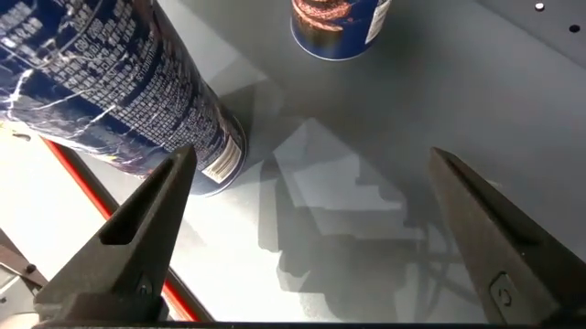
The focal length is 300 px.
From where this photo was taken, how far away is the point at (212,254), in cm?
19.9 centimetres
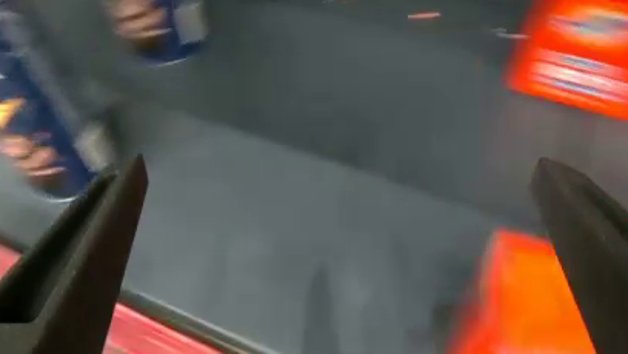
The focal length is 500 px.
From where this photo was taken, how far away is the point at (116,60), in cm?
41.1 centimetres
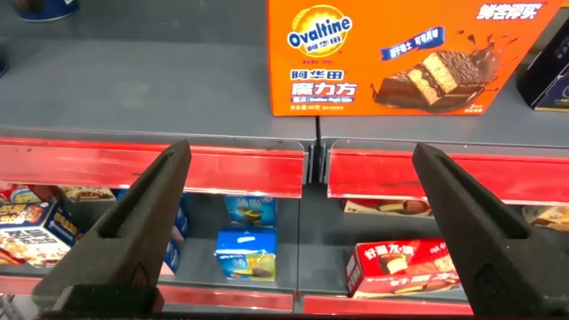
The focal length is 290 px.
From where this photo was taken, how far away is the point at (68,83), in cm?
27.1 centimetres
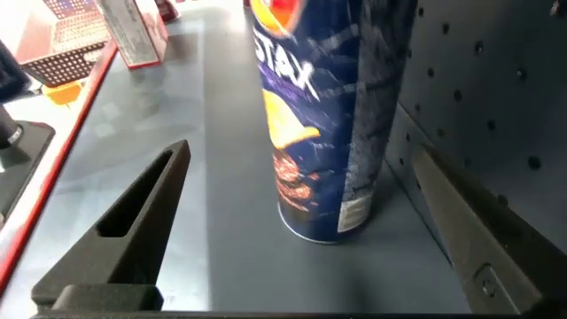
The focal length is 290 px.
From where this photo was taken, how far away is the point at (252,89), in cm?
35.8 centimetres
